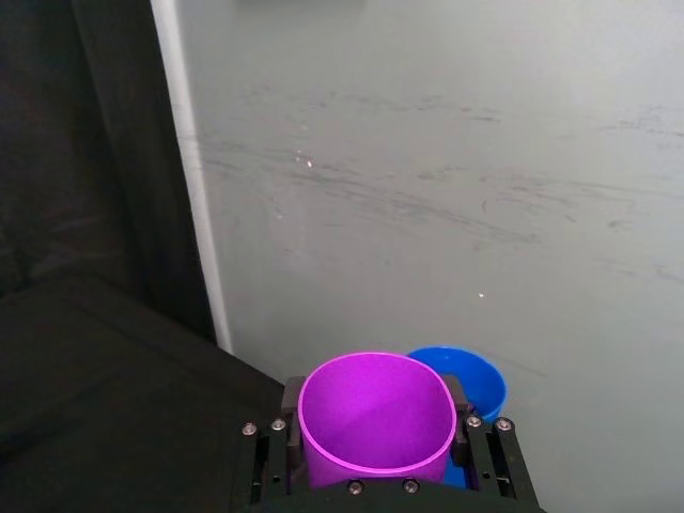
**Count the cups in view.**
There are two cups.

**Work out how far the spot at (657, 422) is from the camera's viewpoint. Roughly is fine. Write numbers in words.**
fifty centimetres

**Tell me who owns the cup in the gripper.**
I can't tell who owns it from the photo.

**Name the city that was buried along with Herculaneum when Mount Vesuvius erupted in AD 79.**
Pompeii was buried in that eruption.

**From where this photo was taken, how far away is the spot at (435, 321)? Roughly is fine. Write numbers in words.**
sixty-six centimetres

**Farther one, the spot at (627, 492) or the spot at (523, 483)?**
the spot at (627, 492)

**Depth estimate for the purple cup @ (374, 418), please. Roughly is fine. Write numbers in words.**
seventeen centimetres

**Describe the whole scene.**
A black gripper at the bottom of the view holds a purple cup, with a blue cup just behind it. Beyond them is a plain grey surface with dark scuffs and scratches, and the left side is covered by dark material next to a pale edge.

